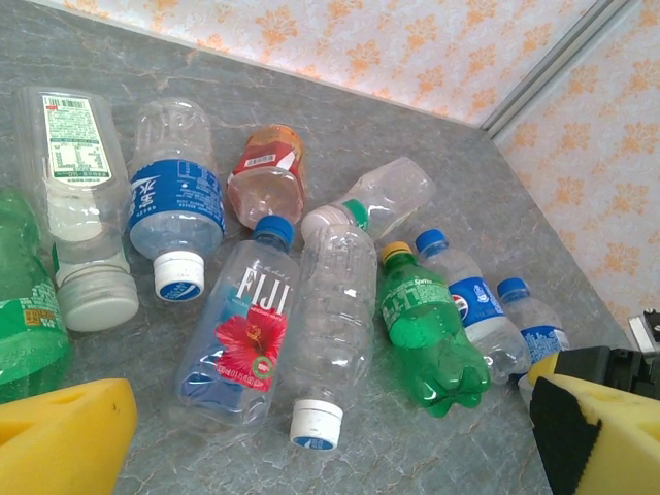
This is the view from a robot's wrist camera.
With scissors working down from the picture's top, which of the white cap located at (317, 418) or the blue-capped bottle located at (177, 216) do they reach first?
the blue-capped bottle
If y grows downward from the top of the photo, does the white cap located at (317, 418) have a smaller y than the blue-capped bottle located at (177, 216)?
no
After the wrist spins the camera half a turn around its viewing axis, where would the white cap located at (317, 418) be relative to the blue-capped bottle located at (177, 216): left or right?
left
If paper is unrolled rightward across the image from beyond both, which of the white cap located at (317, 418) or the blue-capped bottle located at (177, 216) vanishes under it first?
the blue-capped bottle
